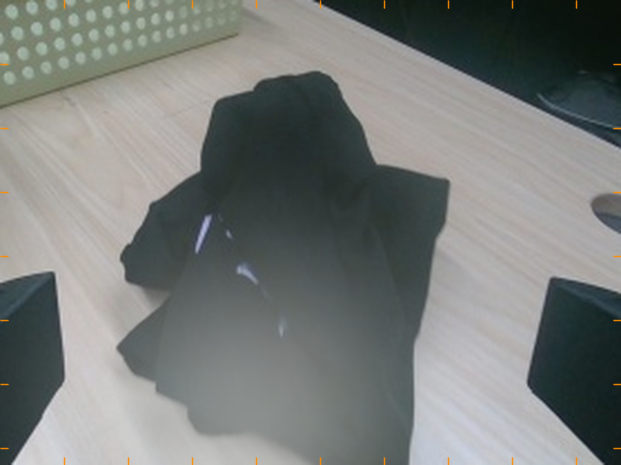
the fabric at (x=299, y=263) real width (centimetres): 14.6
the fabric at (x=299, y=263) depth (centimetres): 18.5
